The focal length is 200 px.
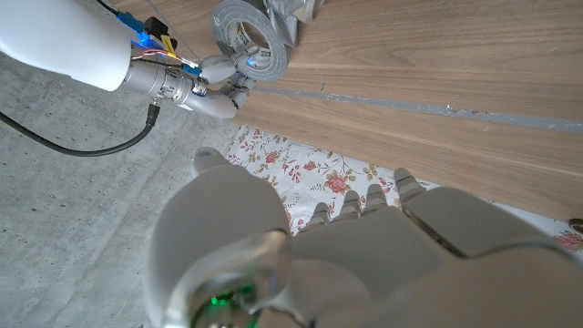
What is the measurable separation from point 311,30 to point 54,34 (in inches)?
11.74

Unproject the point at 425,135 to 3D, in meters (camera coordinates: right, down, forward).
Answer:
(0.257, -0.068, 0.388)

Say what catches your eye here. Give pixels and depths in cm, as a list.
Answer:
- roll [252, 41]: 34.9 cm

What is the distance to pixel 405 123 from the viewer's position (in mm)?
391

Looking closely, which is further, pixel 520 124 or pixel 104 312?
pixel 104 312

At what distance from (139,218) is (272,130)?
22.99 inches

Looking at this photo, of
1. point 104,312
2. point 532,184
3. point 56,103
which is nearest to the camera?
point 532,184

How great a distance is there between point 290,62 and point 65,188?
0.722m

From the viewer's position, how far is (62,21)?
175 mm

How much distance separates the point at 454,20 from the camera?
8.71 inches

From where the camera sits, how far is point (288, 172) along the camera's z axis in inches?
28.49

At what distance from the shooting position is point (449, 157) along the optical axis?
0.405m

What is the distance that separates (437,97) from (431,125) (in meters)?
0.063

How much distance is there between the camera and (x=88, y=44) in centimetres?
19.3

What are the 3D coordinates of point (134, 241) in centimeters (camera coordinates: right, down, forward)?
(-59.5, 23.7, 76.2)

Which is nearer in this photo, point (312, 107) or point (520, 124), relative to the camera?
point (520, 124)

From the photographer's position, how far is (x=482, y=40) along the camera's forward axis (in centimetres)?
22.3

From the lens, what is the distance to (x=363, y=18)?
10.59 inches
